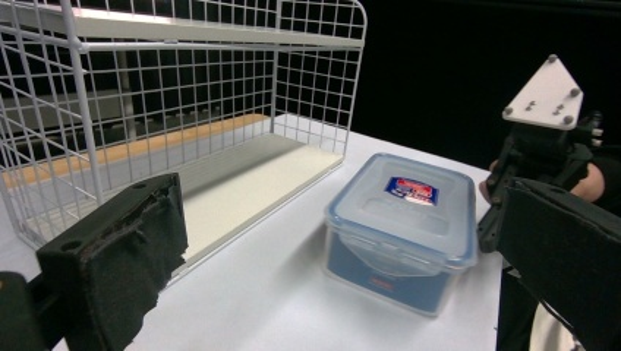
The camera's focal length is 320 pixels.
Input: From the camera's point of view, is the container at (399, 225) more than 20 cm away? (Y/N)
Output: Y
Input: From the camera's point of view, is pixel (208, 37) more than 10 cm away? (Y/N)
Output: Y
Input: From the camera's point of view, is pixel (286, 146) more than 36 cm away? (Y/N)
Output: Y
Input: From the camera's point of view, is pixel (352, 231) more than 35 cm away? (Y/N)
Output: N
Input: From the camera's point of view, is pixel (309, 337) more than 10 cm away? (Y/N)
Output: Y
